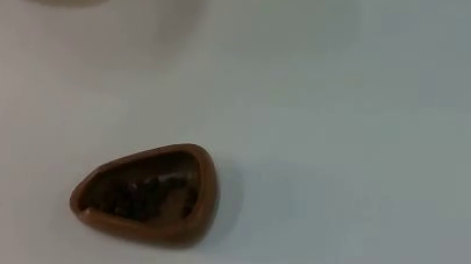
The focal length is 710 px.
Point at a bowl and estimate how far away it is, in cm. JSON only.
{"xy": [154, 195], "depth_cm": 47.6}
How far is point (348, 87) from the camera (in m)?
0.54
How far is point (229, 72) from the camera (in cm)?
55.8
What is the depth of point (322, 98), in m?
0.54
